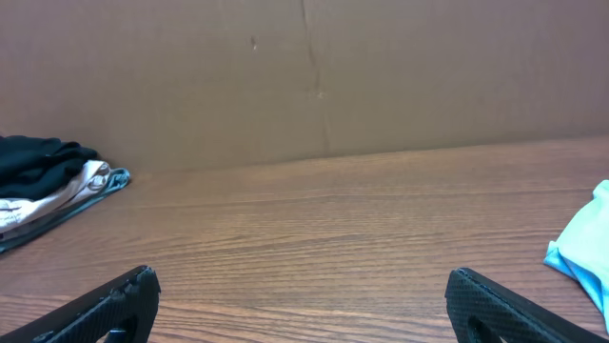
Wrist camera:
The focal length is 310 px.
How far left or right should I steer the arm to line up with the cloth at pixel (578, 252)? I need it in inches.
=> 10.3 in to the right or so.
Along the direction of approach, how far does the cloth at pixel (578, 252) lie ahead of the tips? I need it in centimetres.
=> 16.2 cm.
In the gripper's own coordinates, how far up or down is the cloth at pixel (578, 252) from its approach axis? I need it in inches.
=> Shift 4.8 in down.
